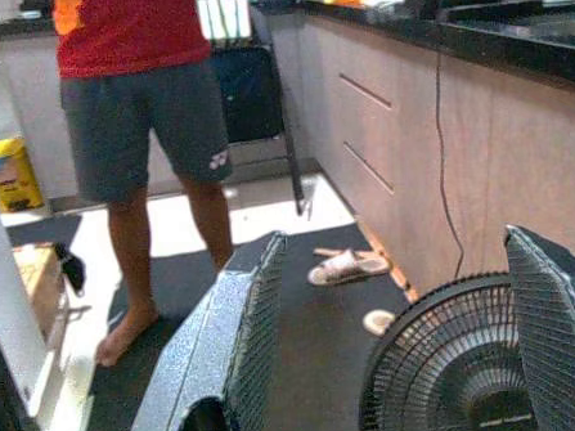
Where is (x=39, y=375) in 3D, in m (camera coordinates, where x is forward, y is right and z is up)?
(1.206, -0.536, -0.343)

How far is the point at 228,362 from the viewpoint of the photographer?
7.6 cm

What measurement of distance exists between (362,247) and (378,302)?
0.883ft

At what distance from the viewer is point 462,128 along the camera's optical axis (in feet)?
3.212

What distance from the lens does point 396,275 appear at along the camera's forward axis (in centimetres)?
151.6

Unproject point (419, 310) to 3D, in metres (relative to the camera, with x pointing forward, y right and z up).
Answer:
(0.572, 0.145, -0.103)

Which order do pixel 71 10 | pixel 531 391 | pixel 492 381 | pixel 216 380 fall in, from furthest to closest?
pixel 71 10, pixel 492 381, pixel 531 391, pixel 216 380

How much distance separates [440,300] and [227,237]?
3.109ft

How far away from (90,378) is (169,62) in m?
0.759

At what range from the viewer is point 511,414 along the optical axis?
582 millimetres

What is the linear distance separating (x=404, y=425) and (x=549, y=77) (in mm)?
490

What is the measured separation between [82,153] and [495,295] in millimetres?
974

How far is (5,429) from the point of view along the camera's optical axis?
3.587 feet

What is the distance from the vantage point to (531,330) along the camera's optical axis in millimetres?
95

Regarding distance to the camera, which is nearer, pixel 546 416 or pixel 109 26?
pixel 546 416

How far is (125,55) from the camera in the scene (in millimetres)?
1110

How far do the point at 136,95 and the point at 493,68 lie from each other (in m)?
0.748

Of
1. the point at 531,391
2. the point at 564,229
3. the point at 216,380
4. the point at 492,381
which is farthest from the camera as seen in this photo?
the point at 564,229

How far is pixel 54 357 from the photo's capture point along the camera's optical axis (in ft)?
4.219

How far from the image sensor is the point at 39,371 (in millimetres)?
1214

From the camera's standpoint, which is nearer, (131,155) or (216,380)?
(216,380)

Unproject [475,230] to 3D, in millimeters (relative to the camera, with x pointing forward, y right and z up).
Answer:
(1015, 372, -30)

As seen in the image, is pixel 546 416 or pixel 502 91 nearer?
pixel 546 416
